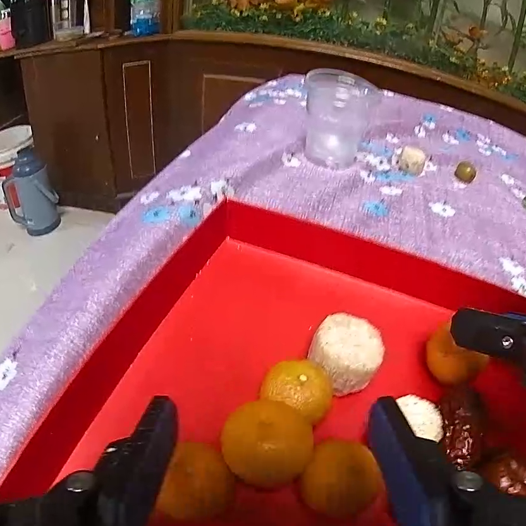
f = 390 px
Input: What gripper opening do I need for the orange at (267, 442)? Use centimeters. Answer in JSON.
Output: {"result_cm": 3.5}
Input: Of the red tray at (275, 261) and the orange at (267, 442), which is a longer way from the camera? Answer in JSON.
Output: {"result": "red tray"}
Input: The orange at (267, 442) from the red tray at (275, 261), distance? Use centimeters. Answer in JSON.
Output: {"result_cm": 14.6}
